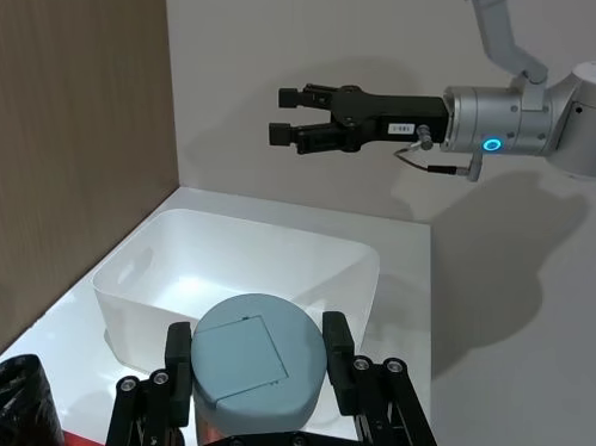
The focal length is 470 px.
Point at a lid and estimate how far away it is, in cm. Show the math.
Position in the image: (258, 355)
Edges: (193, 367), (325, 359)
Size in pixels = √((325 - 193)² + (367 - 359)²) = 132 px
Real size ≈ 4.8 cm
Depth = focal length × real size / size in pixels = 470 × 4.8 / 132 = 17.1 cm
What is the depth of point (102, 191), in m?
0.735
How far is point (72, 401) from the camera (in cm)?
52.1
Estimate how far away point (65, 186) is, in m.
0.652
